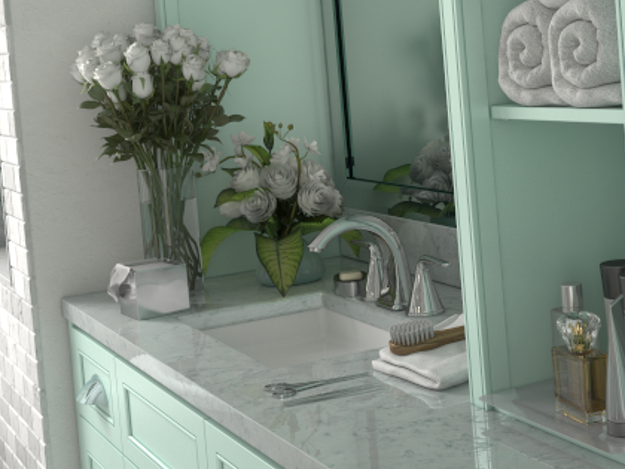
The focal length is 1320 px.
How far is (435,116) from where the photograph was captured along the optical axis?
2947 mm

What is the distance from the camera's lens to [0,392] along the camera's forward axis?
385 centimetres

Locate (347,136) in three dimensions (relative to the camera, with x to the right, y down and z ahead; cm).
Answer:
(9, -25, 341)

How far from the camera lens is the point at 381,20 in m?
3.13

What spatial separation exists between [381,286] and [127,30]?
978 millimetres

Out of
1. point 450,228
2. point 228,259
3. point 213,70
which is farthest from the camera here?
point 228,259

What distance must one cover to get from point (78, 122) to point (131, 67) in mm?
366

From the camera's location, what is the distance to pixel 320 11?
3.43 metres

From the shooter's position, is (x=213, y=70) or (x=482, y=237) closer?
(x=482, y=237)

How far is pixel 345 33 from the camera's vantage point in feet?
10.9

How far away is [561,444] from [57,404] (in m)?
1.80

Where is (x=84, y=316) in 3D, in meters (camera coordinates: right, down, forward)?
(-0.51, 0.18, 3.09)

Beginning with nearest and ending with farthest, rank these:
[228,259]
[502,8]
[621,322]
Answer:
[621,322]
[502,8]
[228,259]

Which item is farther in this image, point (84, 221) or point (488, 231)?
point (84, 221)

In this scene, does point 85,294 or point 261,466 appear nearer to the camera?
point 261,466

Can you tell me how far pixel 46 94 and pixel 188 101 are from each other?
42 cm

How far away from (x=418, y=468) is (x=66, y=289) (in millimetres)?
1709

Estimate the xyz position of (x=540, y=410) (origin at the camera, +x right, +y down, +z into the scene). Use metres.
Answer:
(0.33, 0.25, 1.90)

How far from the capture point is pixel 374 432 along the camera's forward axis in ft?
6.41

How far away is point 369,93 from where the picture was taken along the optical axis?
3.25 meters

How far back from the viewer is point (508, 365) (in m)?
2.00

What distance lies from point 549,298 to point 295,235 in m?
1.12

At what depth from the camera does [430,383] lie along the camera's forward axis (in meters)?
2.14
